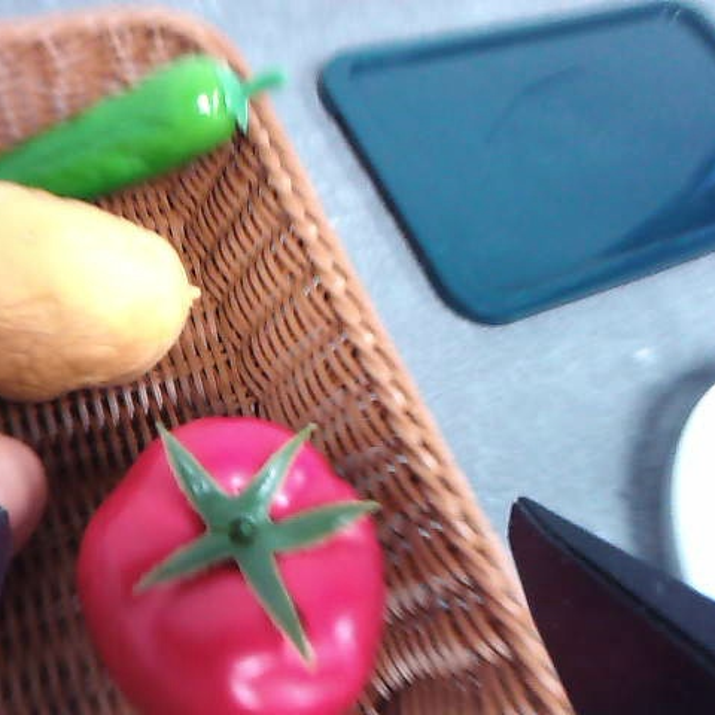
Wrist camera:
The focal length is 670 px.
How far sideways must you move the gripper to be aligned with the glossy red tomato near (233, 583)?
Answer:
Left by 0.8 cm
Give the end-effector-frame move to the yellow-orange fruit near (20, 291), all three parts.
Answer:
Left by 6.9 cm / up by 2.2 cm / forward by 7.9 cm
need to line up on the wicker basket near (312, 326), how much each way
Answer:
Right by 1.5 cm / up by 0.3 cm
Could you work out the full three-part move from my fingertips to the green pepper near (75, 151)?
Answer:
Left by 6.7 cm / up by 5.6 cm / forward by 14.3 cm
